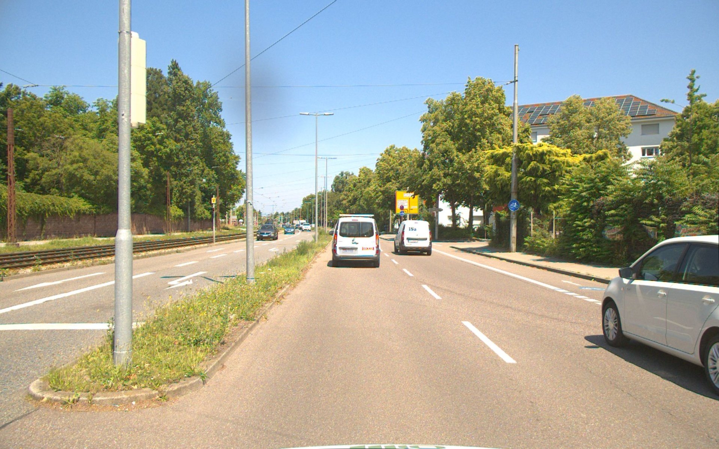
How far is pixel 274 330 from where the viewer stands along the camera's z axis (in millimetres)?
8800

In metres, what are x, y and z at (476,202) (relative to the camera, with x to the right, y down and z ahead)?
(13.13, -2.05, 71.43)

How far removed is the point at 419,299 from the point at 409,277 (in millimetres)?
5428

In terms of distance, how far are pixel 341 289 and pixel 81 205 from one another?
145 feet

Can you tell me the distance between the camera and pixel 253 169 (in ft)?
44.1

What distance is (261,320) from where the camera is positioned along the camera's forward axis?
9381 millimetres

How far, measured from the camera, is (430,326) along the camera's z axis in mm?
9357

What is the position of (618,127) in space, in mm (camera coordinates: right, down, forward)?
(25707, -9080, 61500)

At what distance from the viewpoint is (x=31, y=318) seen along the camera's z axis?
10260mm

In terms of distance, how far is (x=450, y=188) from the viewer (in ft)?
200

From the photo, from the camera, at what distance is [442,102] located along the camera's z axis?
63.2 m

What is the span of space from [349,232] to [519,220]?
17.6m

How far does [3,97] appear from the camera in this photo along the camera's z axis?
6613cm

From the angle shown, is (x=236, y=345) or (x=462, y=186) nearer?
(x=236, y=345)

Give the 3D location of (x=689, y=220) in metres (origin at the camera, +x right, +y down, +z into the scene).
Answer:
(10.74, 0.00, 19.99)

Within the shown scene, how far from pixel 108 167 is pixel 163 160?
15.7 metres

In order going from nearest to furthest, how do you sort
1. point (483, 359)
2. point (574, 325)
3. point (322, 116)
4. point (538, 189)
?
point (483, 359)
point (574, 325)
point (538, 189)
point (322, 116)

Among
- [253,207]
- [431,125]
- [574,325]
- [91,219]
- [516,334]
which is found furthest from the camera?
[431,125]

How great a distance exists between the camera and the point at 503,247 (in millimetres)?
36725

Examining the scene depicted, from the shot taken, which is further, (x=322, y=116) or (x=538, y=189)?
(x=322, y=116)

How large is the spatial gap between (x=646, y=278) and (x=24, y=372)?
6892mm

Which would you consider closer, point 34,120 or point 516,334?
point 516,334

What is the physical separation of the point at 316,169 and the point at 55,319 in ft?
105
